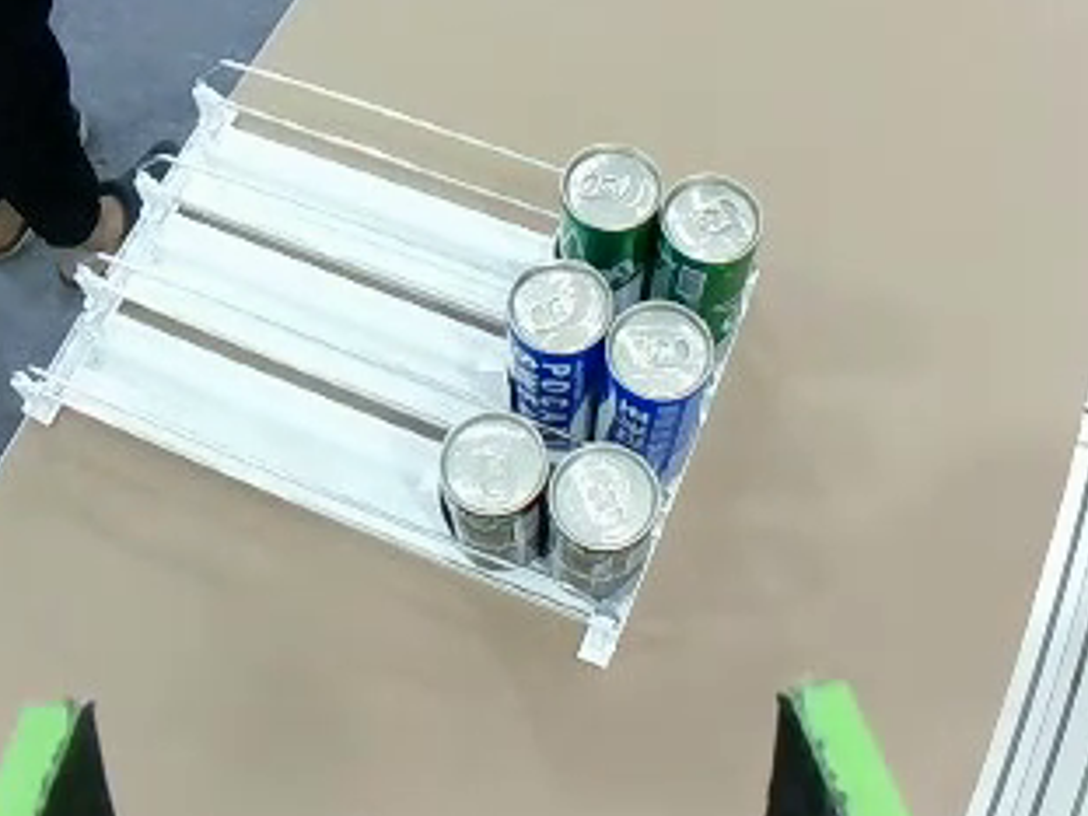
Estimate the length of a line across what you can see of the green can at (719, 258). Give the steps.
Real span ≈ 4.8 cm
Endpoints: (659, 249), (753, 264)
Span in pixels = √((753 - 659)² + (264 - 249)²) = 95 px
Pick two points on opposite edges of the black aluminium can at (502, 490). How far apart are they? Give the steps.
Real span ≈ 4.7 cm
Endpoints: (442, 490), (544, 490)
Span in pixels = 544 - 442 = 102 px
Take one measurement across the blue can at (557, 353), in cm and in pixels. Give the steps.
Real span ≈ 4.3 cm
Endpoints: (512, 353), (603, 353)
Span in pixels = 603 - 512 = 91 px
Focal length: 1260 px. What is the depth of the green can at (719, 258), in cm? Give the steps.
Distance from the camera = focal length × real span / span in pixels = 1260 × 4.8 / 95 = 63.7 cm
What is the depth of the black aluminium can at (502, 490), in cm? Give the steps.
Distance from the camera = focal length × real span / span in pixels = 1260 × 4.7 / 102 = 58.1 cm
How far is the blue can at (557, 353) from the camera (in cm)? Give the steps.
Distance from the camera = focal length × real span / span in pixels = 1260 × 4.3 / 91 = 59.5 cm
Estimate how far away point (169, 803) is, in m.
0.643
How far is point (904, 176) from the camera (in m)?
0.783
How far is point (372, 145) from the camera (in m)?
0.815
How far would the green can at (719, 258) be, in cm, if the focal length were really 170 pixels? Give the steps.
Distance from the camera = focal length × real span / span in pixels = 170 × 4.8 / 95 = 8.6 cm
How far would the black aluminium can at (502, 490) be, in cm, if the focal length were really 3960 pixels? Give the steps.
Distance from the camera = focal length × real span / span in pixels = 3960 × 4.7 / 102 = 182.5 cm
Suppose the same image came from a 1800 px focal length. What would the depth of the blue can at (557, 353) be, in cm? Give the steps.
Distance from the camera = focal length × real span / span in pixels = 1800 × 4.3 / 91 = 85.1 cm
